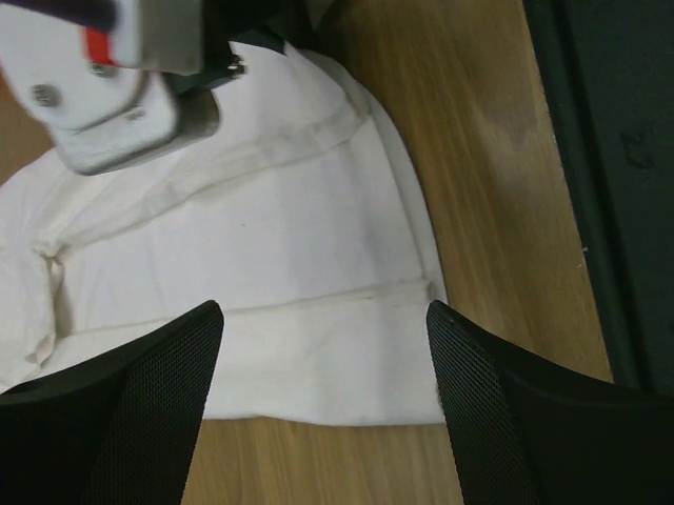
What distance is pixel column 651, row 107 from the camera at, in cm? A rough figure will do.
16 cm
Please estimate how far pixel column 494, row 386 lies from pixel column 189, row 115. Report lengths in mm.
96 mm
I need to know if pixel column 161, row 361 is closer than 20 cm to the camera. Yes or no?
yes
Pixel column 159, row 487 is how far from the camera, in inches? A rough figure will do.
4 in
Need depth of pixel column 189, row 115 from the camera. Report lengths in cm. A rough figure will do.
10 cm
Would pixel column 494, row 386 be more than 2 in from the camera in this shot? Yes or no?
yes
